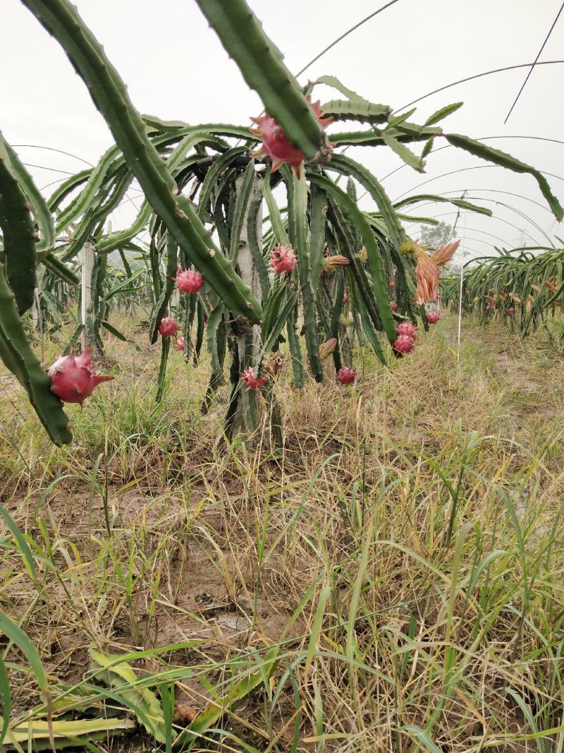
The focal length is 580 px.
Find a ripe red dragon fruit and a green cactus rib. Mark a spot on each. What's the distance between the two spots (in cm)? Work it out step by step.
Ripe red dragon fruit: pixel (281, 141), depth ≈ 98.6 cm
Green cactus rib: pixel (306, 272), depth ≈ 191.7 cm
Difference across the image ≈ 9.9 cm
Depth difference = 191.7 - 98.6 = 93.1 cm
Total distance = √(difference across the image² + depth difference²) = √(9.9² + 93.1²) = 93.6 cm
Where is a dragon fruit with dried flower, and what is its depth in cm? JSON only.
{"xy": [75, 377], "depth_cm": 108.3}
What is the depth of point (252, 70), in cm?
89.6
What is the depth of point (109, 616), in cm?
144.8
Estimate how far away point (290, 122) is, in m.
0.893
